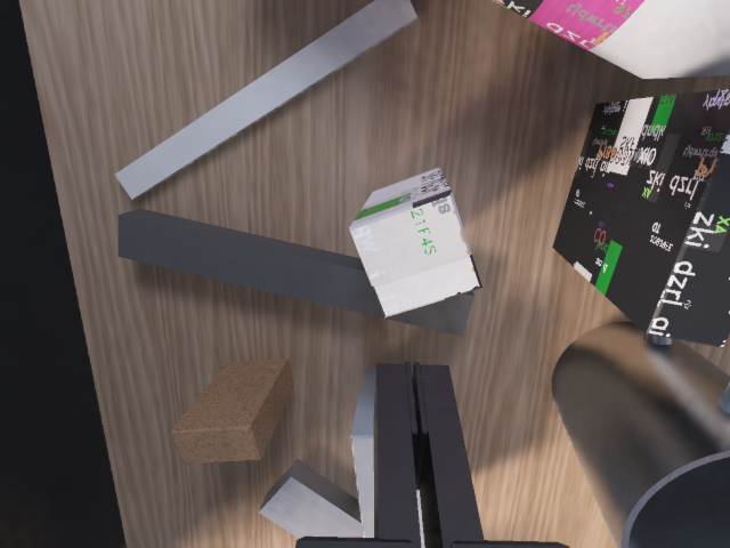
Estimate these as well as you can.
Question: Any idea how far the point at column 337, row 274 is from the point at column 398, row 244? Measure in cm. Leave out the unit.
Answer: 7

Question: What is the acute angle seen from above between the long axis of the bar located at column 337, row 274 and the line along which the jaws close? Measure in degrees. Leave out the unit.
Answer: 10

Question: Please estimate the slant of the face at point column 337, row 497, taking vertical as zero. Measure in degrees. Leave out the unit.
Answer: 0

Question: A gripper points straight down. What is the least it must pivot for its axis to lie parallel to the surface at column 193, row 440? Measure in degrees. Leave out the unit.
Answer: 90

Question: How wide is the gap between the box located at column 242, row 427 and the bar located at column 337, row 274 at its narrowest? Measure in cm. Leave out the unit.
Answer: 4

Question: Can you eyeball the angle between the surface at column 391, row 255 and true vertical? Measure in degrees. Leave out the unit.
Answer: 90

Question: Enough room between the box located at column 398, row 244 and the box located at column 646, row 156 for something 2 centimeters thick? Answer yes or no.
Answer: yes

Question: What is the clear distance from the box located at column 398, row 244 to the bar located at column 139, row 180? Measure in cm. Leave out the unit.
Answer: 5

